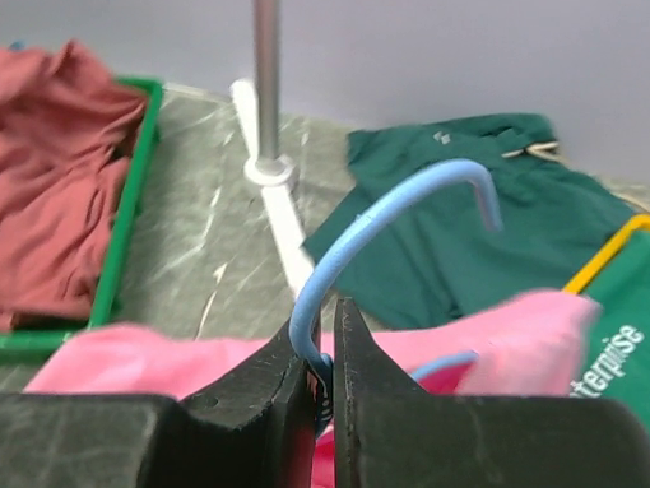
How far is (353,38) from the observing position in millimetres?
628

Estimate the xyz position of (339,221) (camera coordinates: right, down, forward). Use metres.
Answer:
(0.017, -0.026, 0.572)

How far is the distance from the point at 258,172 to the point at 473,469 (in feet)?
1.852

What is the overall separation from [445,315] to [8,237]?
0.417 metres

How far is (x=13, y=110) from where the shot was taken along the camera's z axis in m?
0.517

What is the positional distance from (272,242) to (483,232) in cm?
23.2

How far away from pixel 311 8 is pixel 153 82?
0.213 m

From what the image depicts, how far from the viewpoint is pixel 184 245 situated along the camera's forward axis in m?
0.541

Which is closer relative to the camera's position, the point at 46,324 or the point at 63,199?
the point at 46,324

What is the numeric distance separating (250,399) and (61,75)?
604 millimetres

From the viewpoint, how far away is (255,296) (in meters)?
0.506

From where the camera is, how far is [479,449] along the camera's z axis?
31 mm

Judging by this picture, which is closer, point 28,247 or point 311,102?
point 28,247

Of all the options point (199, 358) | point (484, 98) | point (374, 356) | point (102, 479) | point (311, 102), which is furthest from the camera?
point (311, 102)

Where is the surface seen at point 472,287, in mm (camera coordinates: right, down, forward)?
(146, 43, 492)

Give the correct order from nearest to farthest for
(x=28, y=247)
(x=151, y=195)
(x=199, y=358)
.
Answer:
(x=199, y=358) → (x=28, y=247) → (x=151, y=195)

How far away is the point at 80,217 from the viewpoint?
0.493m

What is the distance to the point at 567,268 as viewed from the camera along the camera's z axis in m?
0.512

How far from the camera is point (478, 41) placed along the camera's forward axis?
0.595 m

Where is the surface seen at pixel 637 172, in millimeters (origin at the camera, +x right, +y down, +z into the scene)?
(434, -99, 673)

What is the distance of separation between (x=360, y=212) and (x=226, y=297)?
185mm

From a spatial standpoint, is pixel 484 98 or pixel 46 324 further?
pixel 484 98

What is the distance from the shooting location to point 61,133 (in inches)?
22.17
